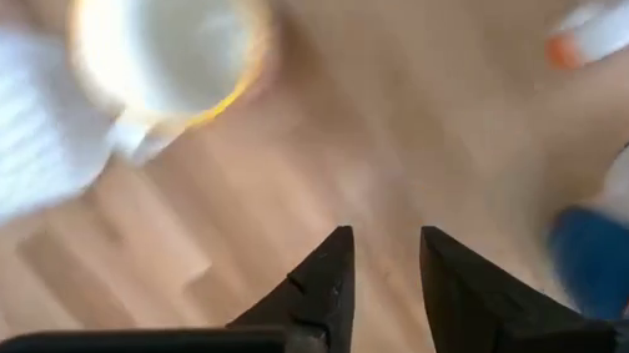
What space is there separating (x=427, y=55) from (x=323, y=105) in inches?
3.38

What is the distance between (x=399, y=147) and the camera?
0.29 metres

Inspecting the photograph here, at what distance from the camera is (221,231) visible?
32.5cm

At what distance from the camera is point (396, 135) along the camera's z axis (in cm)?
28.8

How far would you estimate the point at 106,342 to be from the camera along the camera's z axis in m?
0.04

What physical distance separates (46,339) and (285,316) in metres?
0.03

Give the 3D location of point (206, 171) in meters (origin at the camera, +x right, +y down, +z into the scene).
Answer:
(-0.081, -0.004, 0.316)

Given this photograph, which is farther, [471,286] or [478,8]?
[478,8]

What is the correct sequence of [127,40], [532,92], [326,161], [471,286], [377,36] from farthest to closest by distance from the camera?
[326,161], [377,36], [532,92], [127,40], [471,286]

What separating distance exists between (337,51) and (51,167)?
19.5cm

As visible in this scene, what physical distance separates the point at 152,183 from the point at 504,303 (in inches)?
11.94

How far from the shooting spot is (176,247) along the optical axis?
334mm

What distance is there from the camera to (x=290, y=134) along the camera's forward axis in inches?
11.80

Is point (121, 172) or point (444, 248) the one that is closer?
point (444, 248)

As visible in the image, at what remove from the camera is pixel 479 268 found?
3.06 inches

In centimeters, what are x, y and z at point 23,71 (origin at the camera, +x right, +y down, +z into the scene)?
(-17.0, -6.2, 25.3)

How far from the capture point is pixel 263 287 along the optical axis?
331mm

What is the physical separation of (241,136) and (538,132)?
0.20 metres

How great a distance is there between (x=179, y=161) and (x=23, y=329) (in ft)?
0.70

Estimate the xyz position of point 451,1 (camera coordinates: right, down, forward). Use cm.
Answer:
(7.8, -10.0, 22.4)

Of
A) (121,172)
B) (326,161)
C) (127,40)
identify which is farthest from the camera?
(121,172)

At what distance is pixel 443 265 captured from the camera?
0.266 ft
